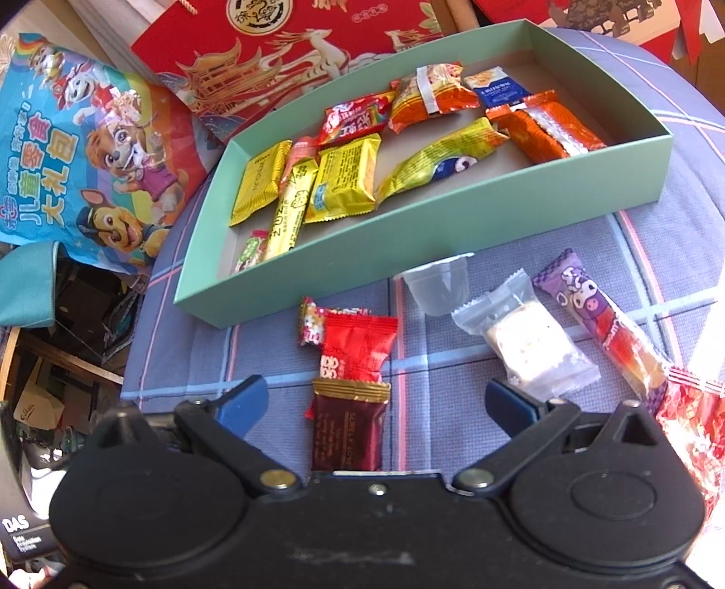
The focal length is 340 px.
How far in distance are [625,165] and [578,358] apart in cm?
11.4

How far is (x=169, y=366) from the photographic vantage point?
0.30m

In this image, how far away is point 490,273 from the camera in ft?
0.66

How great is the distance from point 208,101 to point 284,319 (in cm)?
30.9

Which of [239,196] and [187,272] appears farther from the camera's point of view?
[239,196]

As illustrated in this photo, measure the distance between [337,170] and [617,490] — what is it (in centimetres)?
28.6

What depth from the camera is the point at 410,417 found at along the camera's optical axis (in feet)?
0.60

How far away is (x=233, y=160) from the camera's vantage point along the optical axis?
355 millimetres

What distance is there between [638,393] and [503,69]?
0.34m

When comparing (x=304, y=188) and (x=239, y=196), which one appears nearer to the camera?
(x=304, y=188)

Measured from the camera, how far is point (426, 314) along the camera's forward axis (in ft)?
0.68

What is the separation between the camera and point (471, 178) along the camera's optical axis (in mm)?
236

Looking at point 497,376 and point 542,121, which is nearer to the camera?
point 497,376

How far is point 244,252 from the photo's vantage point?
0.29 m

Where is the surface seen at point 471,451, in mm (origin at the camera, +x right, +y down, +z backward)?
(51, 81, -160)

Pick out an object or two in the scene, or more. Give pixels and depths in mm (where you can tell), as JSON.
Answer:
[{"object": "dark red packet", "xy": [349, 428], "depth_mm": 180}, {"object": "clear jelly cup", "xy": [437, 285]}, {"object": "clear-wrapped white cake", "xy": [525, 340]}, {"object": "purple stick snack", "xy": [602, 326], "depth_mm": 144}, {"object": "green box", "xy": [281, 276], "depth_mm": 222}, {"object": "bright red packet", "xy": [355, 346], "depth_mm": 196}]

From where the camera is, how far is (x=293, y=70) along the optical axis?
1.024 feet

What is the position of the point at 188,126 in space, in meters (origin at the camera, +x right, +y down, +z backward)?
(-0.279, -0.258, -0.399)
